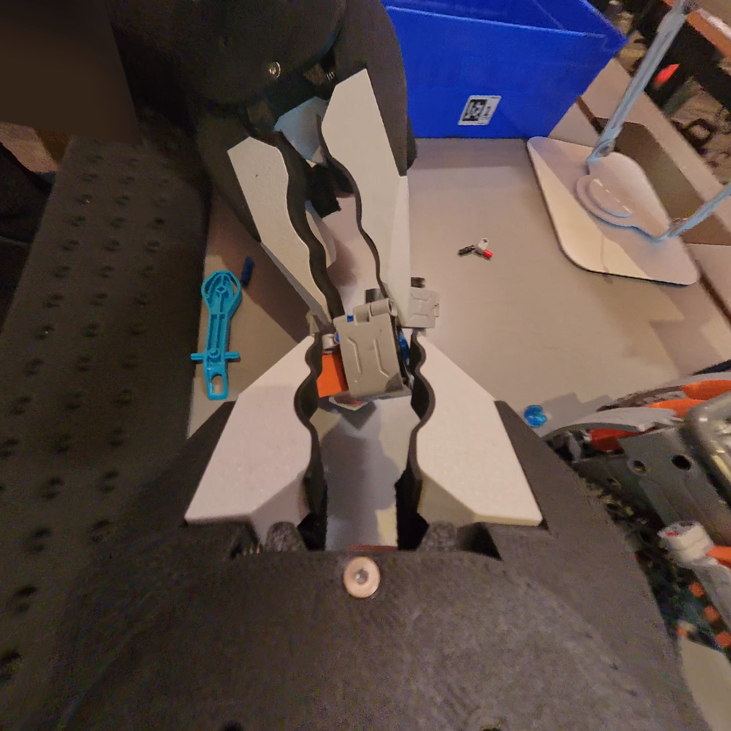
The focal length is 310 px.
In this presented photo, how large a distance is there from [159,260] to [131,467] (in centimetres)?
13.6

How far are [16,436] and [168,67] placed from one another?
0.946 ft

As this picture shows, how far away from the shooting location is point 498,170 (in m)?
0.362

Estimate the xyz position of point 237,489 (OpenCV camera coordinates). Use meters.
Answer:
(-0.028, 0.027, 0.067)

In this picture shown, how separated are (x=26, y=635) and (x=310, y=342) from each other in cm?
16.4

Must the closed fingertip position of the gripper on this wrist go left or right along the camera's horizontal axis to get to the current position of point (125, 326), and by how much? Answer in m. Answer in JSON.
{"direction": "left", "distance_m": 0.145}

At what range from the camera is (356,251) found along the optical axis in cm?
27.0

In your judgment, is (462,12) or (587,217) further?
(462,12)

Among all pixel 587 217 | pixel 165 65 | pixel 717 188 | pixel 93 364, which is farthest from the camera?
pixel 717 188

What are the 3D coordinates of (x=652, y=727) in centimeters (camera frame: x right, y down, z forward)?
(3.4, 4.3, 3.6)

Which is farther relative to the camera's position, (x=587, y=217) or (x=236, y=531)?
(x=587, y=217)

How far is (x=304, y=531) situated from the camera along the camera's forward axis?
0.169m

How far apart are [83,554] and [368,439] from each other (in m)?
0.148

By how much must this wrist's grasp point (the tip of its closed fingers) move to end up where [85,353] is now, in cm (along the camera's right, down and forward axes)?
(-15.9, 0.8, 2.1)

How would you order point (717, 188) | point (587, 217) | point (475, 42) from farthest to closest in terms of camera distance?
point (717, 188) > point (587, 217) > point (475, 42)

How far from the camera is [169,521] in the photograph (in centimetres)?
6.1

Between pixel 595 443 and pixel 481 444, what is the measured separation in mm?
137

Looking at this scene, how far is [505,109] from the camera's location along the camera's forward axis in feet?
1.167

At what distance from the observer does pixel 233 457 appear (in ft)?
0.243

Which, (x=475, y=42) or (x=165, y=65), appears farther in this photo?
(x=475, y=42)

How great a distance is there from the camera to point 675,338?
296 millimetres

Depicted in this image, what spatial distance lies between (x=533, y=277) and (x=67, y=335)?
0.361 m

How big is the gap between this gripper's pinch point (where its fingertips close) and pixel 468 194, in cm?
27.1

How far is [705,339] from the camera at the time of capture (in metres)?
0.303

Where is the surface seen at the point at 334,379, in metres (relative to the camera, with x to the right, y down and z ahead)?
(-0.015, 0.007, 0.145)

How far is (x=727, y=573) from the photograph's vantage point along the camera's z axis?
0.098m

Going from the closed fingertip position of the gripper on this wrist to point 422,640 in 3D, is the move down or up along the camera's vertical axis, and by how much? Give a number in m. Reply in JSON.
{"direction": "down", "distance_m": 0.053}
